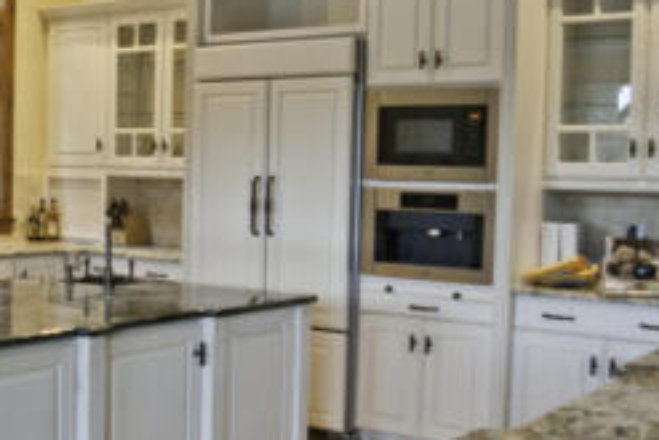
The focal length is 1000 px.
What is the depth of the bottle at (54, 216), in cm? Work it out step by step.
Opposite edges: (53, 197), (54, 240)
True size ≈ 31.7 cm
Size in pixels = √((54 - 53)² + (240 - 197)²) = 43 px
Depth = focal length · true size / size in pixels = 1000 · 31.7 / 43 = 737.2 cm
